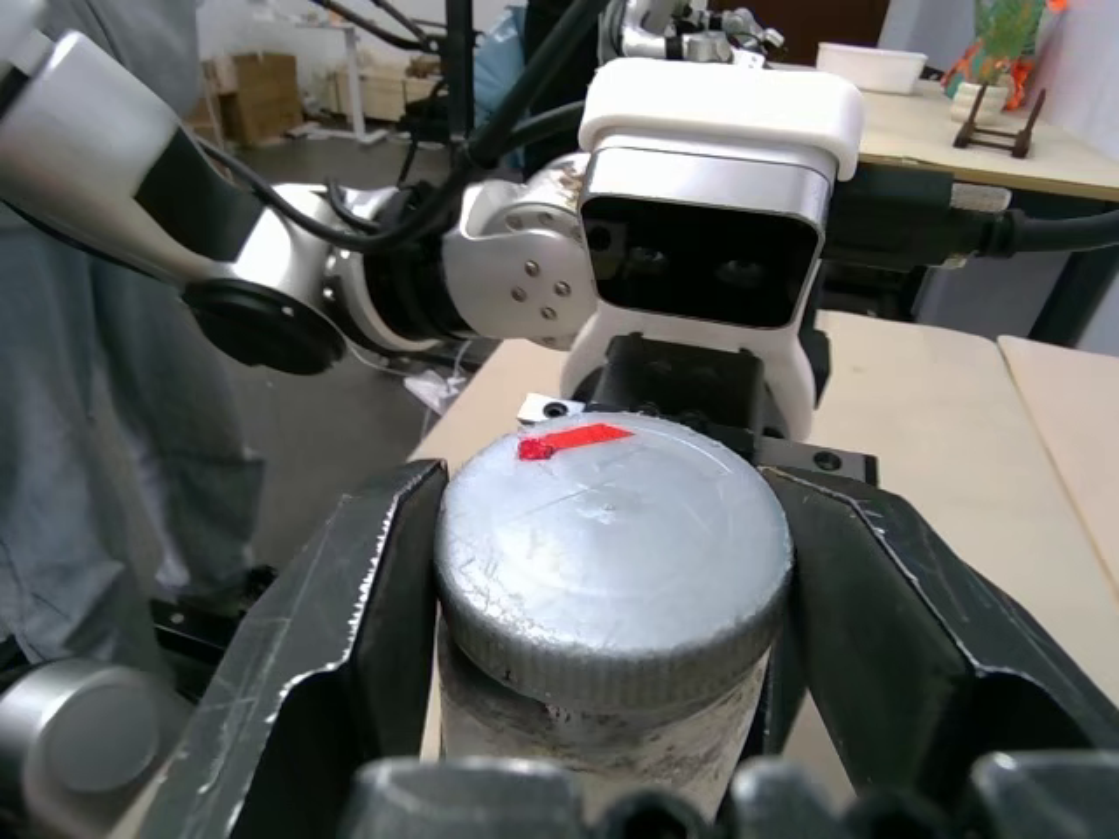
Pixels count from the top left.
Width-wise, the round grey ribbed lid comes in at 1.7 inches.
